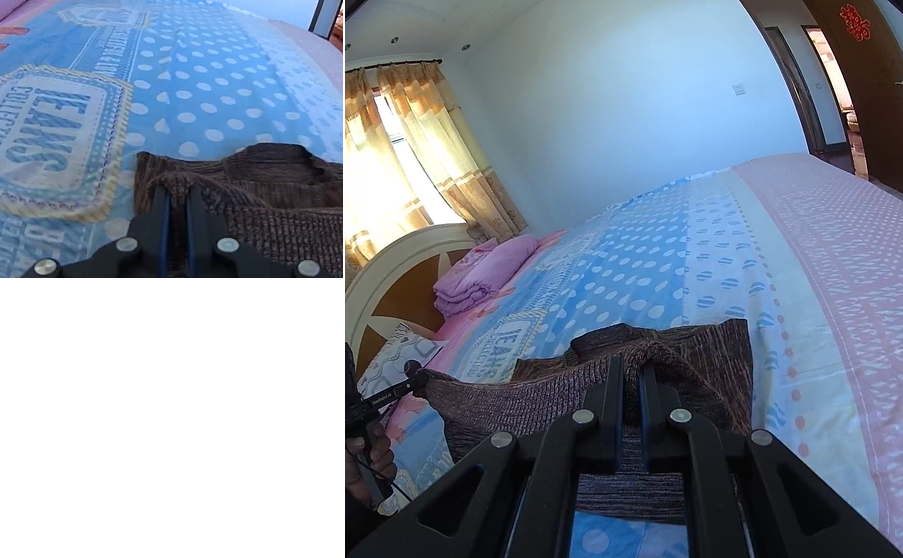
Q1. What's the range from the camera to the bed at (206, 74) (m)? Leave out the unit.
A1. 0.570

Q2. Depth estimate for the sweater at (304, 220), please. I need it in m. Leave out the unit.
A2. 0.129

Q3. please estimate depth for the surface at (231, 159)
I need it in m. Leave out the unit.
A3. 0.361

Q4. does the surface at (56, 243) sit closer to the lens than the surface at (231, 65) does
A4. Yes

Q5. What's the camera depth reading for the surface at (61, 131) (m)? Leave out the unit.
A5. 0.361

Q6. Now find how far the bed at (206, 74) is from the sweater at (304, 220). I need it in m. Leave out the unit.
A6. 0.480

